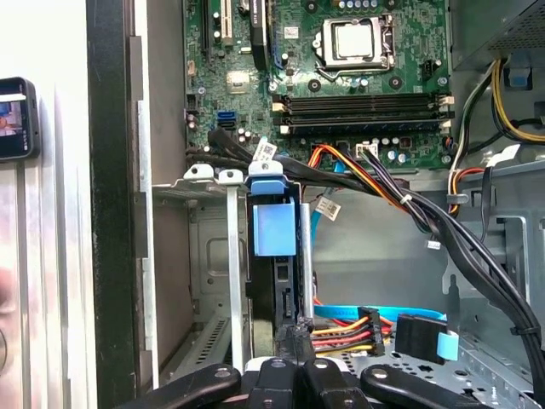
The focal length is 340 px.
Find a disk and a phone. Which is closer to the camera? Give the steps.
Disk: pixel (281, 285), depth: about 17.6 cm
Phone: pixel (13, 120), depth: about 32.2 cm
Compare the depths: 17.6 < 32.2
Closer to the camera: disk
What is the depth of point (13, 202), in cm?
33.4
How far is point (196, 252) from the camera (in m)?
0.326
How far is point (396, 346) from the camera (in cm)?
12.1
